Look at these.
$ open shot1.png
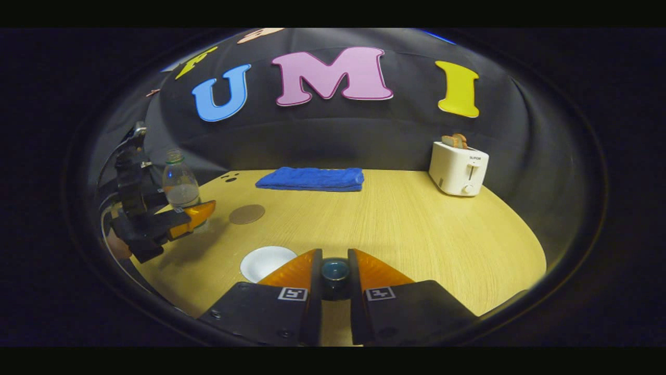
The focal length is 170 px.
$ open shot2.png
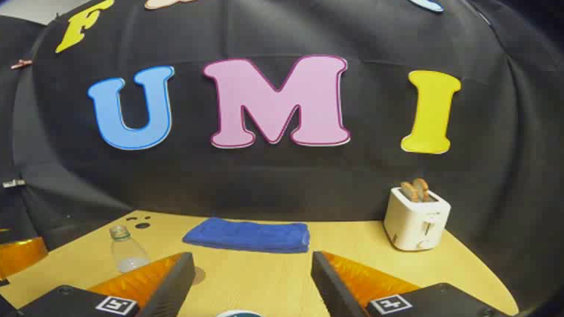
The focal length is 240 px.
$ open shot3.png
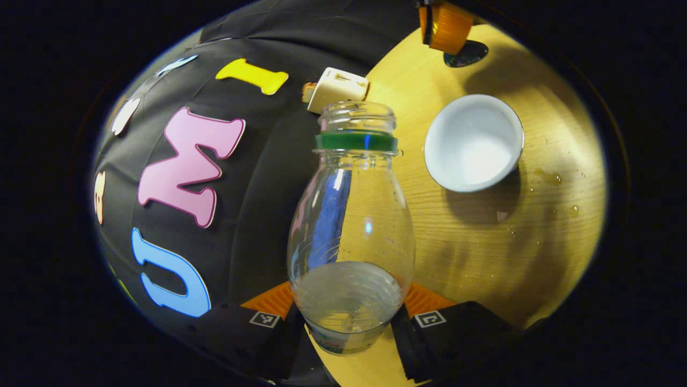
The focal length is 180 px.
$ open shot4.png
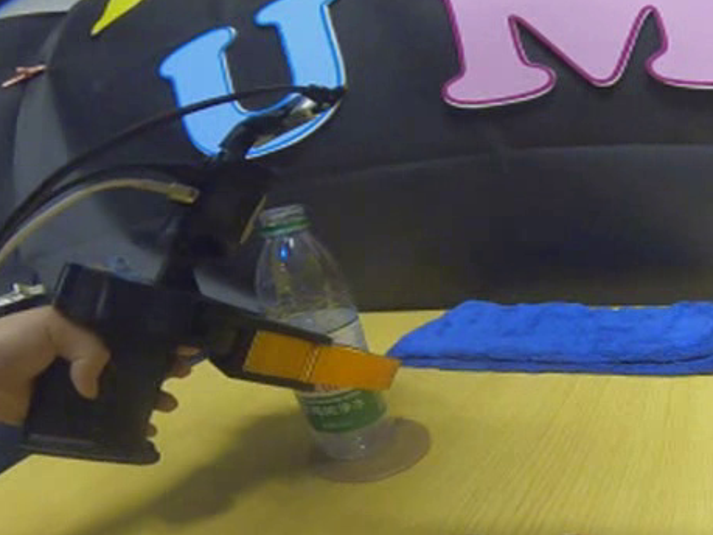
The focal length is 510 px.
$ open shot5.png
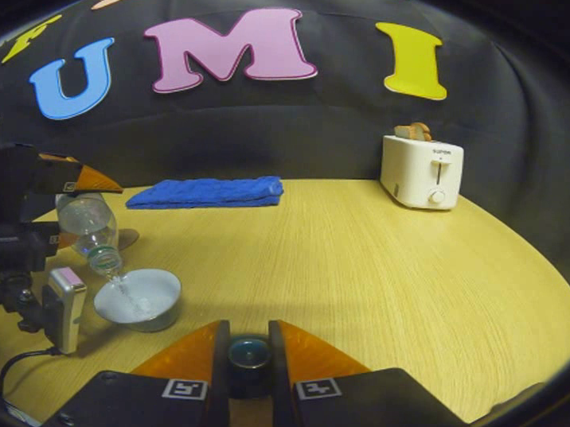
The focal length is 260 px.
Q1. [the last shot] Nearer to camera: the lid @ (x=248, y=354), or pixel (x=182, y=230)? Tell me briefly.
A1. Looks like the lid @ (x=248, y=354).

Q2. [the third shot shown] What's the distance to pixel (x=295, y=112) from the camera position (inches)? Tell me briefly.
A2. It's roughly 19.9 in from the lens.

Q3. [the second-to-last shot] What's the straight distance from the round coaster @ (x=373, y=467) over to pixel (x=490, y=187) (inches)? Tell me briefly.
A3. That's roughly 15.6 in.

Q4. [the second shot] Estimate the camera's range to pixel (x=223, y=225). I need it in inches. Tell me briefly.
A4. Depth: 29.0 in.

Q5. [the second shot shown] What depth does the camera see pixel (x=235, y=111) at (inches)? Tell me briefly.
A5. Roughly 25.8 in.

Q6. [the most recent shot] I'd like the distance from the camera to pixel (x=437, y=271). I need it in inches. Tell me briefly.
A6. I'd say 11.5 in.

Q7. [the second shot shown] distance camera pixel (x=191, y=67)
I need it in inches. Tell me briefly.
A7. Somewhere near 24.5 in.

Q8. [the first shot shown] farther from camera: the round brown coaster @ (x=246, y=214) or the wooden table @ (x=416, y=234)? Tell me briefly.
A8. The more distant is the round brown coaster.

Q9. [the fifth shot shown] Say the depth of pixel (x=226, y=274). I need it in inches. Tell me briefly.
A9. Its depth is about 12.1 in.

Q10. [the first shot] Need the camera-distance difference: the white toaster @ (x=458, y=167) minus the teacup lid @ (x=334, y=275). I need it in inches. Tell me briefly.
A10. Approximately 10.3 in.

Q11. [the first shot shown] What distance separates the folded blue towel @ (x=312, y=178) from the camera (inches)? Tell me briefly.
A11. Maybe 21.7 in.

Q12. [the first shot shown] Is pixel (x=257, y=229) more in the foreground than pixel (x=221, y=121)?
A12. Yep.

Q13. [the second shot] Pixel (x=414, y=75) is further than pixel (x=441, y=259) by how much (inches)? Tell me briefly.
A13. Approximately 3.7 in.

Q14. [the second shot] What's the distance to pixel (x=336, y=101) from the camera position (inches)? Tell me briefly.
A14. It's 25.3 in away.

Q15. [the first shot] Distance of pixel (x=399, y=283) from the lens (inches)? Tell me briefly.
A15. I'd estimate 3.2 in.

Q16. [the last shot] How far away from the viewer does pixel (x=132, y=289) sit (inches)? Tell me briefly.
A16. Somewhere near 8.9 in.

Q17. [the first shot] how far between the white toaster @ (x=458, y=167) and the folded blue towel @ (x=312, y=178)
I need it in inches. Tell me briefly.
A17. 18.0 in or so.

